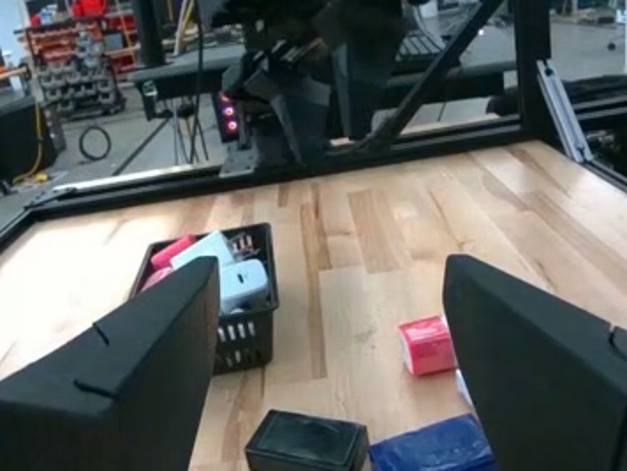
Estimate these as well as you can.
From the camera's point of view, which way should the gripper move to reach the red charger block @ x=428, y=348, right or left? Right
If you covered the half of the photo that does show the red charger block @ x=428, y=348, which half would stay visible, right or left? Left
